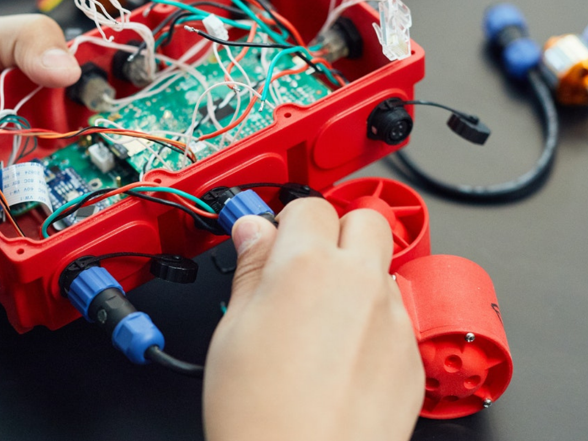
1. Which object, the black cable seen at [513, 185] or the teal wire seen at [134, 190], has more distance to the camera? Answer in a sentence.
Of the black cable seen at [513, 185] and the teal wire seen at [134, 190], the more remote from the camera is the black cable.
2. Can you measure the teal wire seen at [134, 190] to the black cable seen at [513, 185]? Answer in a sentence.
The distance from the teal wire seen at [134, 190] to the black cable seen at [513, 185] is 20.2 cm.
